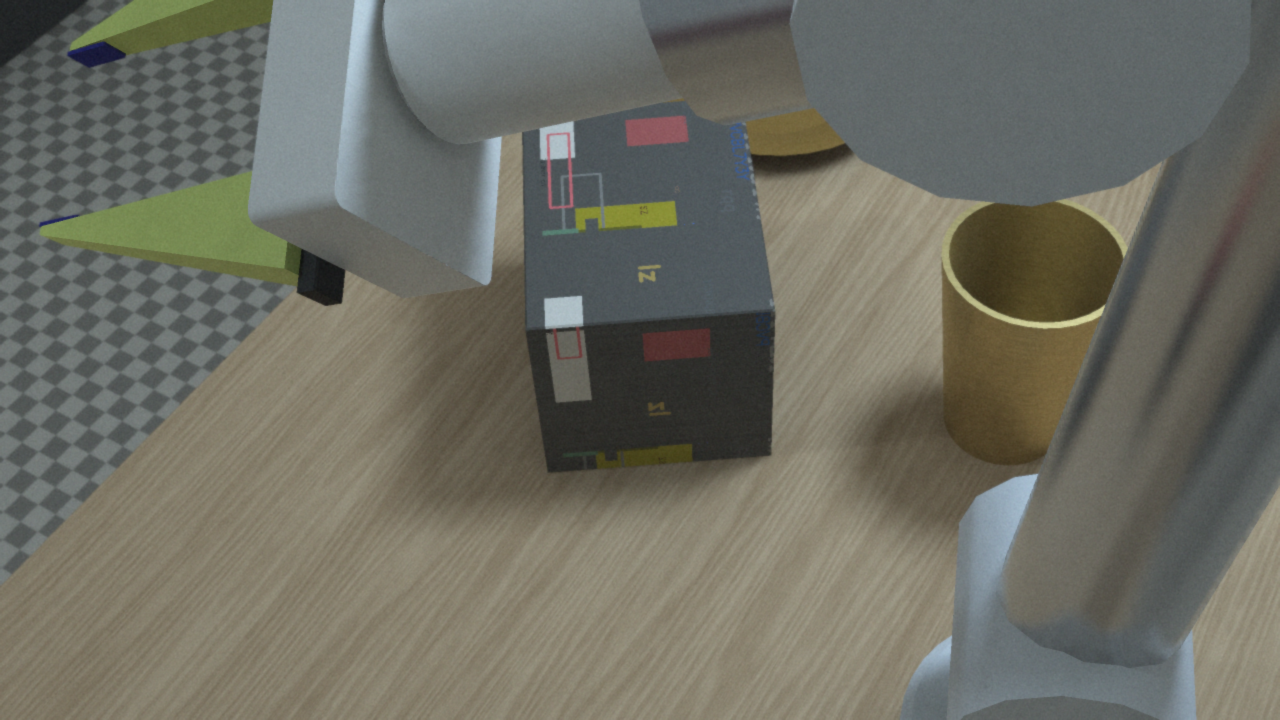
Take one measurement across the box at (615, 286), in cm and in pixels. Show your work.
Real size ≈ 10.2 cm
Endpoints: (525, 293), (769, 275)
Apparent size = √((769 - 525)² + (293 - 275)²) = 245 px
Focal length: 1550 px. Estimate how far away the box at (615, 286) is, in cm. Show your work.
Depth = focal length × real size / apparent size = 1550 × 10.2 / 245 = 64.5 cm
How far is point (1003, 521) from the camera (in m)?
0.526
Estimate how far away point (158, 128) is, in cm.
199.7
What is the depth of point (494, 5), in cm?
33.2
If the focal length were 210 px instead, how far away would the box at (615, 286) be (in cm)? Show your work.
Depth = focal length × real size / apparent size = 210 × 10.2 / 245 = 8.7 cm
